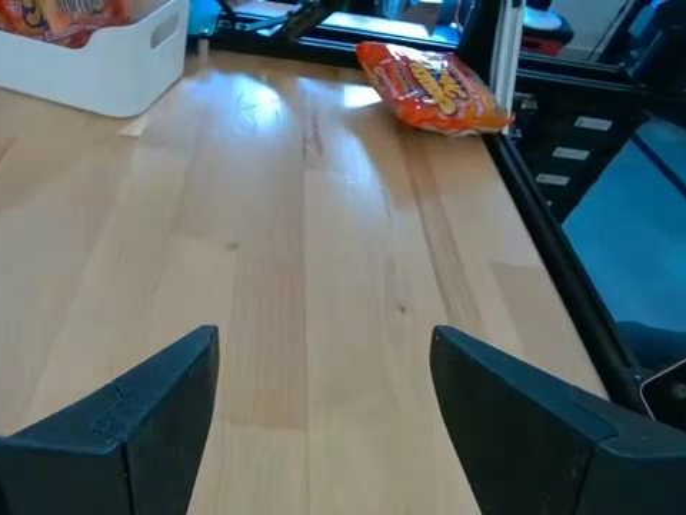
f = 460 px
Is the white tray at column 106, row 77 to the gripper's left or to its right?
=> left
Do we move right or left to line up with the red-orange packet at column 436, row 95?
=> right
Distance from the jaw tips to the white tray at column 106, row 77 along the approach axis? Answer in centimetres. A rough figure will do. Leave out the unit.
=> 32
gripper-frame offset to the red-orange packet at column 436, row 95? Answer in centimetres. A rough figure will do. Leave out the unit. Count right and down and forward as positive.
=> [14, -6, 36]
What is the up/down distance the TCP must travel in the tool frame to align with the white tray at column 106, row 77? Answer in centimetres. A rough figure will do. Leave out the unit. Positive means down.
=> -7
